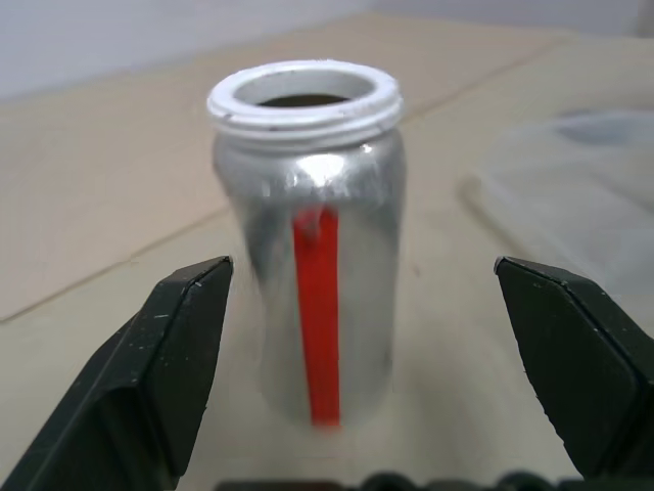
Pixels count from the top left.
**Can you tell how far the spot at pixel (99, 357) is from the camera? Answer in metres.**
It's about 0.063 metres away.

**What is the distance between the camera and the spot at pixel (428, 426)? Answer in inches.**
The depth is 4.8 inches.

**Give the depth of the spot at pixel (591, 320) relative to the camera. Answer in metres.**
It's roughly 0.067 metres from the lens.

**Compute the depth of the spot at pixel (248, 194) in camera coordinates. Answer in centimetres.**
Close to 7.9 centimetres.

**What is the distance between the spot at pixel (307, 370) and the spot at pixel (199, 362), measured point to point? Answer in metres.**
approx 0.044 metres

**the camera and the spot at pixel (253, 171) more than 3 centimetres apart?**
yes

